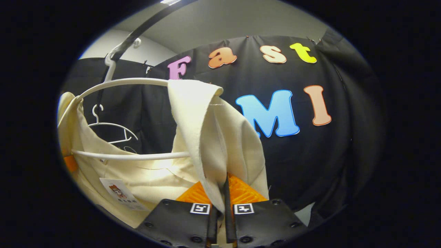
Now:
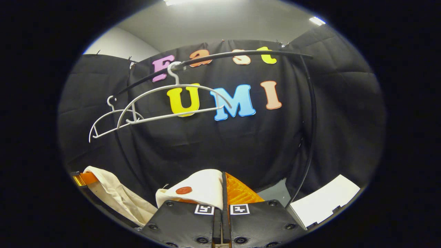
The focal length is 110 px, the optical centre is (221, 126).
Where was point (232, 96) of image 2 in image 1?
[267, 107]
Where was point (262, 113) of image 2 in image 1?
[306, 131]
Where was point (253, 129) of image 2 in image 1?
[293, 155]
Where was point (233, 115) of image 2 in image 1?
[268, 134]
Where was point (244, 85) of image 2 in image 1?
[283, 91]
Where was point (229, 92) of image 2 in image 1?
[262, 101]
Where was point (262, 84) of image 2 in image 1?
[305, 89]
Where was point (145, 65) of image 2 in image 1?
[161, 70]
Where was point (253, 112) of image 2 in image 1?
[296, 131]
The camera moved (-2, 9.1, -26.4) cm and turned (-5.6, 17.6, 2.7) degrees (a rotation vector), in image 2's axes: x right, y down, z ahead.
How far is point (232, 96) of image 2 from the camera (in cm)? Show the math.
Same point in image 1: (267, 107)
Lens distortion: too large to triangulate
Depth by eye ≈ 88.9 cm
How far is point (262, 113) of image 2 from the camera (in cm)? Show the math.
Same point in image 1: (306, 131)
Lens distortion: too large to triangulate
Depth by eye ≈ 91.1 cm
